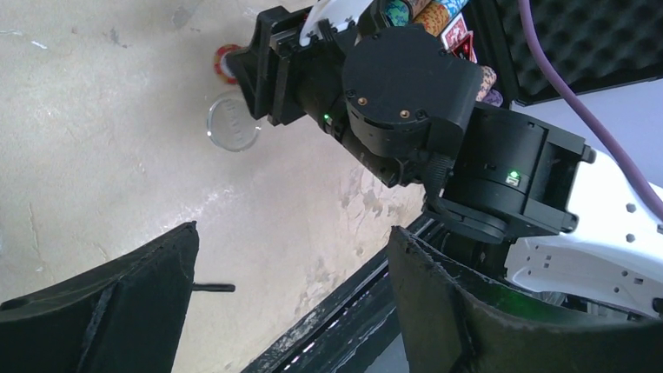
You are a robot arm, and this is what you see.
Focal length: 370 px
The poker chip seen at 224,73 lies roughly twenty-seven centimetres from the fingertips.
